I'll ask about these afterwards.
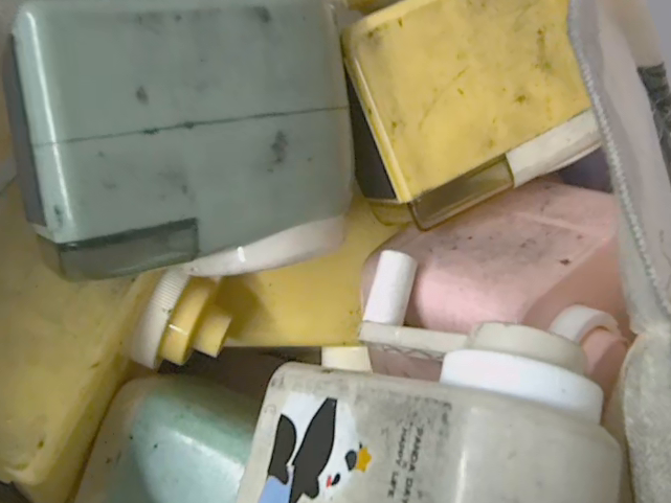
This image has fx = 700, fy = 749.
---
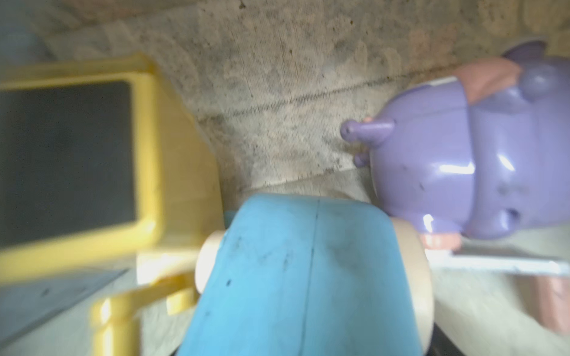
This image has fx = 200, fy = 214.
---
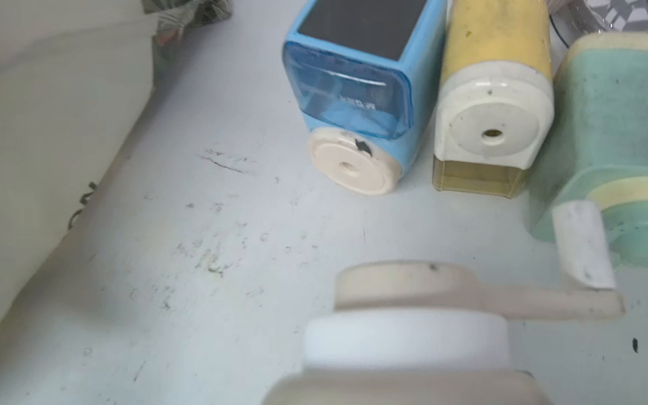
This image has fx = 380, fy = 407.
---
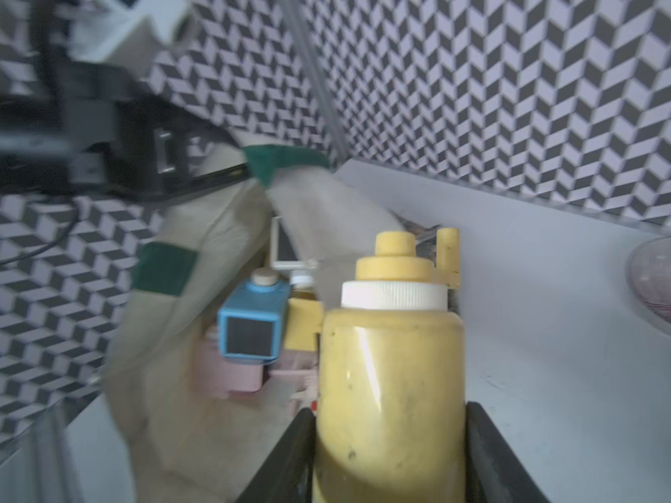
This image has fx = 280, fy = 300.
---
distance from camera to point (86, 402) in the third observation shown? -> About 0.198 metres
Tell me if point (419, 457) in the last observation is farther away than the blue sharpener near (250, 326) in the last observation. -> No
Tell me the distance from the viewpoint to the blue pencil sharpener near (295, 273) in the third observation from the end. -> About 0.059 metres
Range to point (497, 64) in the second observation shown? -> About 0.076 metres
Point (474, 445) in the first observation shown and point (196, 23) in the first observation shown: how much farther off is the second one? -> About 0.036 metres
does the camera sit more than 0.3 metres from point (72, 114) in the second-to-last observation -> No
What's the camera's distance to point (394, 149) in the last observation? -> About 0.628 metres
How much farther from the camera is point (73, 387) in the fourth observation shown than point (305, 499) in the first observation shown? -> 0.403 metres
